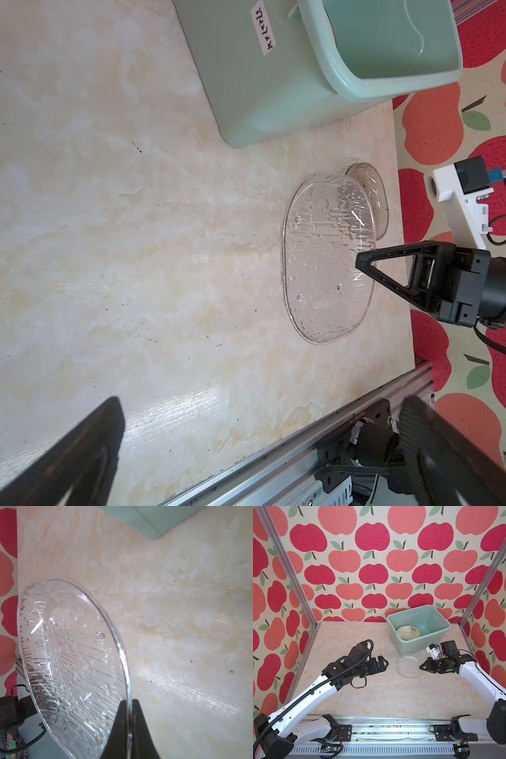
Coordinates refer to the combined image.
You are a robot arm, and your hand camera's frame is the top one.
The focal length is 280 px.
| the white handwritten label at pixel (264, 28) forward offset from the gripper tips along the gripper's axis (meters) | 0.255 |
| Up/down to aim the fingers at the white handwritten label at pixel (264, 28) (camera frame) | up |
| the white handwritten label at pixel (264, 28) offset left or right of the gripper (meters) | right 0.005 |
